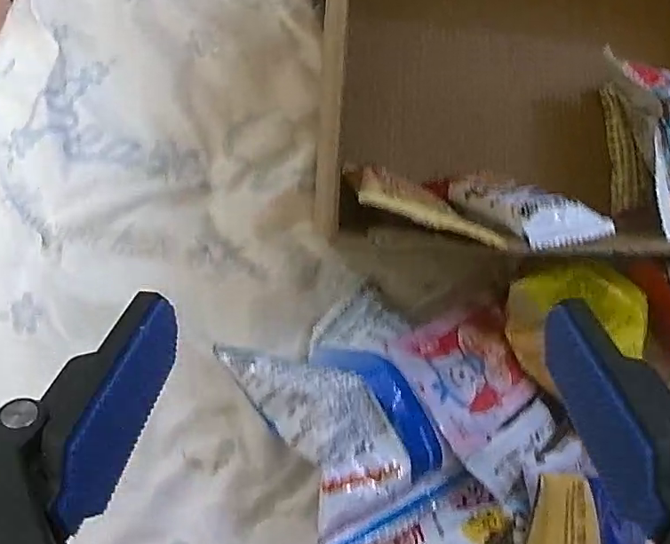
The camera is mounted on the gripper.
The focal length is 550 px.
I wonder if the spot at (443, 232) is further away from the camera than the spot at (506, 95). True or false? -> false
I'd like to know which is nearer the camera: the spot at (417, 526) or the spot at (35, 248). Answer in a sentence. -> When the spot at (417, 526) and the spot at (35, 248) are compared by distance to the camera, the closer is the spot at (417, 526).
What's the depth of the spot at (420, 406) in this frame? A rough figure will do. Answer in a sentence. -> From the lens, the spot at (420, 406) is about 22 cm away.
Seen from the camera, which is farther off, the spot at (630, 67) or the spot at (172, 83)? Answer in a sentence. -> Of the spot at (630, 67) and the spot at (172, 83), the more distant from the viewpoint is the spot at (172, 83).
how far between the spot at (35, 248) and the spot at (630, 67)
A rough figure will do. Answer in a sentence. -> The estimated distance from the spot at (630, 67) to the spot at (35, 248) is 34 cm.
